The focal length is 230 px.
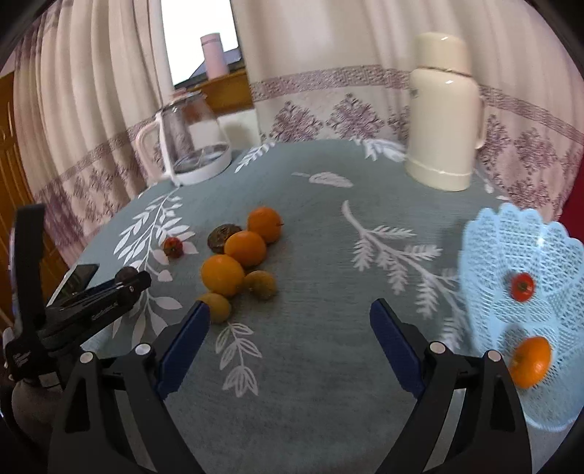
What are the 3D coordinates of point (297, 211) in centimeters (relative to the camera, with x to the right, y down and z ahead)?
(1.0, -3.6, 28.3)

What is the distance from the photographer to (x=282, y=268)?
21.7 centimetres

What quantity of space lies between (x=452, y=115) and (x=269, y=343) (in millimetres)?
351

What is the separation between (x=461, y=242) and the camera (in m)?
0.195

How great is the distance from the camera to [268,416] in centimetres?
11.4

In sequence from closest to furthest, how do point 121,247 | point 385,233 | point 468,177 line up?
point 385,233 → point 468,177 → point 121,247

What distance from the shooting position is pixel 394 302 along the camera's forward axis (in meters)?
0.165

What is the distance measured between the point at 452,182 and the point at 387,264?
205mm

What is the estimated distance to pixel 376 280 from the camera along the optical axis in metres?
0.184

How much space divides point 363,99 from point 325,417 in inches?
22.43

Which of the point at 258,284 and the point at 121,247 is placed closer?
the point at 258,284

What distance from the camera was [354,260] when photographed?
206 millimetres

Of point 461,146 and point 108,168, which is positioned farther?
point 108,168

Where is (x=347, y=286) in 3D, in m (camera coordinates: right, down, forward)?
(0.049, 0.039, 0.187)

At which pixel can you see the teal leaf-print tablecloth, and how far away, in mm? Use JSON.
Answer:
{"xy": [310, 383], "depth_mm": 130}

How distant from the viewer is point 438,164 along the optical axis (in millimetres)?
267

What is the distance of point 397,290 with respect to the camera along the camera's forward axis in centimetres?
17.2

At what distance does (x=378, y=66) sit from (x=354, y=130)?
0.183m
